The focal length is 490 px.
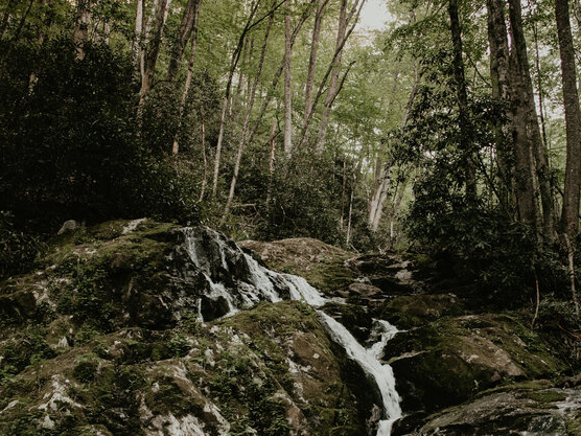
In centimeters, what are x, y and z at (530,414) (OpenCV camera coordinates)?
(338, 276, 642)

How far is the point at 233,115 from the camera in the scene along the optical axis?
2956cm

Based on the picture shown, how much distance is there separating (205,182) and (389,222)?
69.0 ft

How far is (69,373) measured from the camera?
22.4 feet

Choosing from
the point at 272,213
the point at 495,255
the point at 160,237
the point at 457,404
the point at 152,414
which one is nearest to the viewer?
the point at 152,414

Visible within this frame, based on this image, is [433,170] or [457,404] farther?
[433,170]

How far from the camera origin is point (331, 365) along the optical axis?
871cm

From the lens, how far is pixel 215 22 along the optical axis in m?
22.8

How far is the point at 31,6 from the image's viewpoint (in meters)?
11.9

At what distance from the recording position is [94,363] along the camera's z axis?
7.10 metres

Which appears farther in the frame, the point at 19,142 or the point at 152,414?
the point at 19,142

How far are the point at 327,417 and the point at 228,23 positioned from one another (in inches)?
724

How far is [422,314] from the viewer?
39.4 feet

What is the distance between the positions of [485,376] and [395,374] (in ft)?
5.80

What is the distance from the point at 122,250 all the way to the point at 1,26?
6.38m

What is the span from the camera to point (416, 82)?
30.0 metres

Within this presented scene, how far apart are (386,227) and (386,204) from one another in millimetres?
3701

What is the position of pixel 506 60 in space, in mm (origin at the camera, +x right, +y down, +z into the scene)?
(5754, -4063, 13458)

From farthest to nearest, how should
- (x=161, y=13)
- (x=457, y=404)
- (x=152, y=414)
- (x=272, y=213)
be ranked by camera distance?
(x=272, y=213), (x=161, y=13), (x=457, y=404), (x=152, y=414)

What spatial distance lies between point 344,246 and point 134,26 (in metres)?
13.4

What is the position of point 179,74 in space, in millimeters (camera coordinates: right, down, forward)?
(-3422, -4336, 16487)

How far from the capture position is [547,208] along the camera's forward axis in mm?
13006

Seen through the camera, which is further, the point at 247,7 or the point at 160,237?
the point at 247,7
